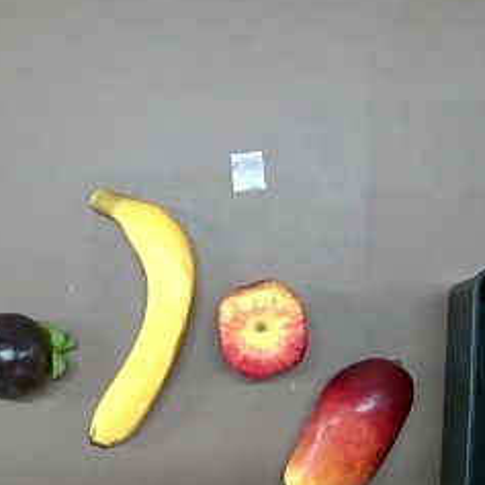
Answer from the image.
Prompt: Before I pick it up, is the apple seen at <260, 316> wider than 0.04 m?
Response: Yes.

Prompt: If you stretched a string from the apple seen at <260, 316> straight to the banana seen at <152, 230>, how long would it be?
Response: 0.105 m.

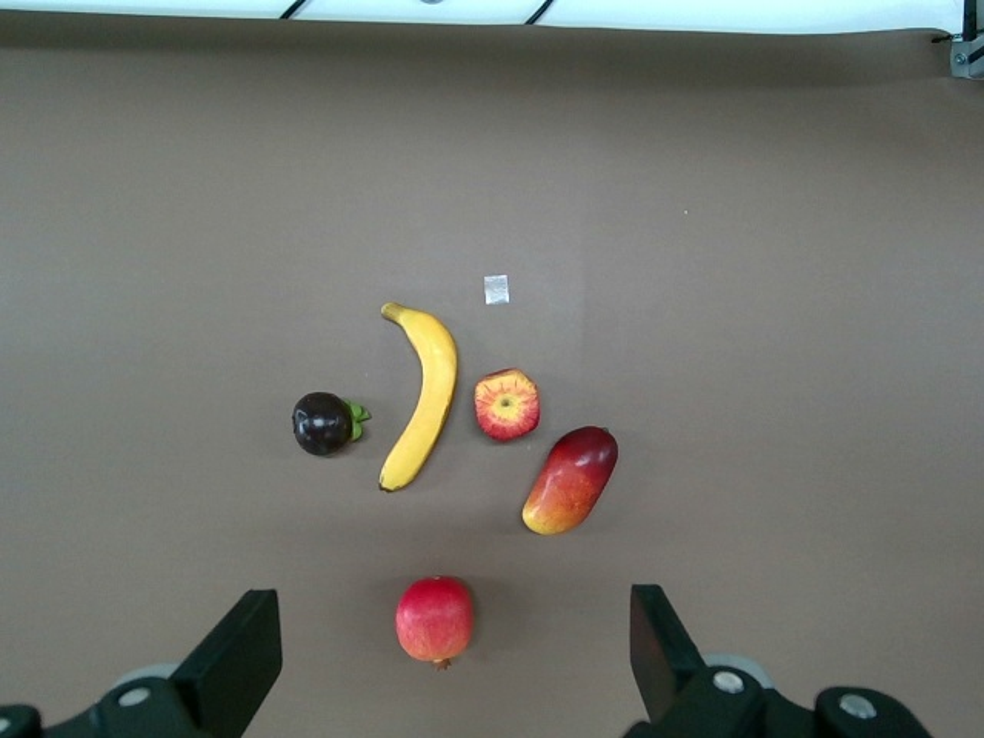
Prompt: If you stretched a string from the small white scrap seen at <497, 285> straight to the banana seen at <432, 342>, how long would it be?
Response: 0.093 m.

